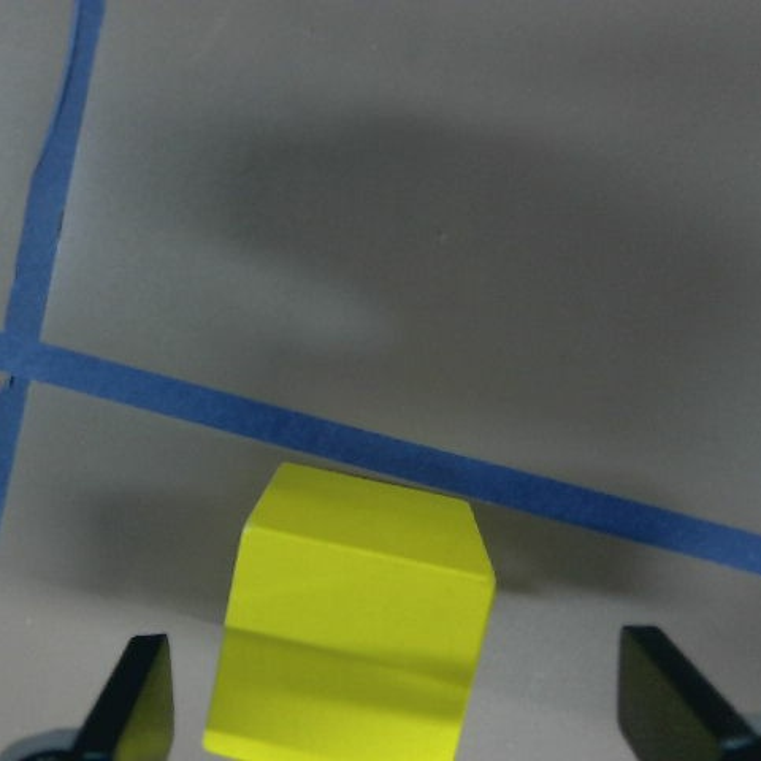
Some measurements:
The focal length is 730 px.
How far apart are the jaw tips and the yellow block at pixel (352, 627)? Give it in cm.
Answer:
2.6 centimetres
